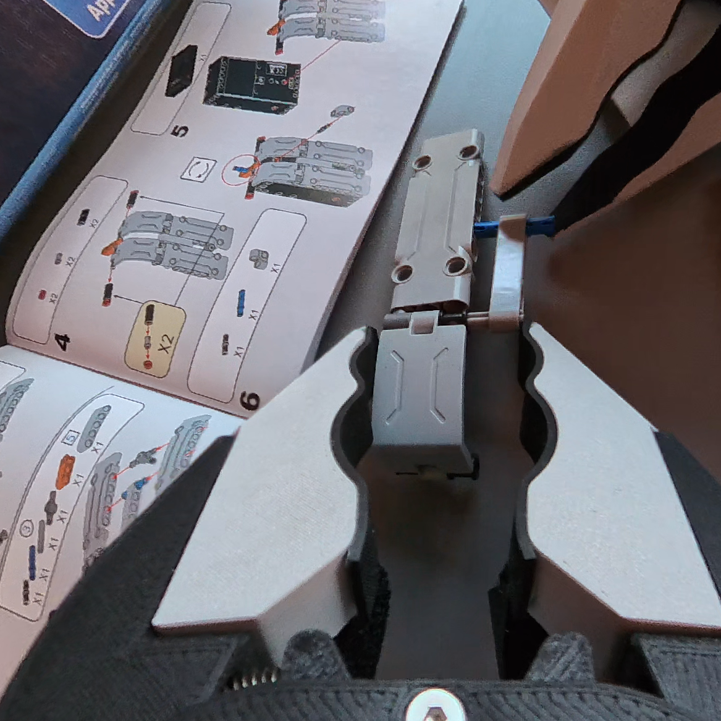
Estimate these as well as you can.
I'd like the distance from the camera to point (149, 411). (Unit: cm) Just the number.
17.5
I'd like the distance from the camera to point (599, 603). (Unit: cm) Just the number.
5.9
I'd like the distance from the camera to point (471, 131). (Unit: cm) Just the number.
16.4
